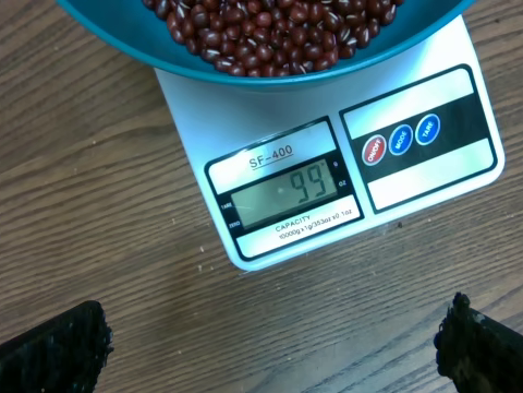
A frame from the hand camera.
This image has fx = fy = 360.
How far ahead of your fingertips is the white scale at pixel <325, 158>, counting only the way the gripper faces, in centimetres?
10.0 centimetres.

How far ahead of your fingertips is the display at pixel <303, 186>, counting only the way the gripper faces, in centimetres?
9.5 centimetres.

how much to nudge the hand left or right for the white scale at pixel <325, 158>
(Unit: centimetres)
2.3 centimetres to the right.

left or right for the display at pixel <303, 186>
Right.

